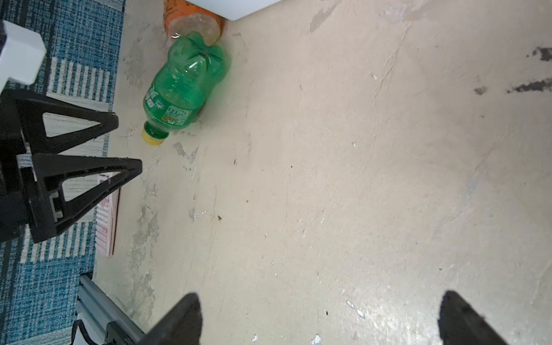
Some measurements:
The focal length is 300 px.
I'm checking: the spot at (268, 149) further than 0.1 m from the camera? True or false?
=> True.
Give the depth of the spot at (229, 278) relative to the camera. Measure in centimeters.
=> The camera is 34.8 cm from the spot at (229, 278).
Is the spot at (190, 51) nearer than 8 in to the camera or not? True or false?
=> False.
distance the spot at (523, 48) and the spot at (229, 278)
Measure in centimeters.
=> About 32.5 cm apart.
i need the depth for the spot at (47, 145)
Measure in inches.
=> About 12.4 in.
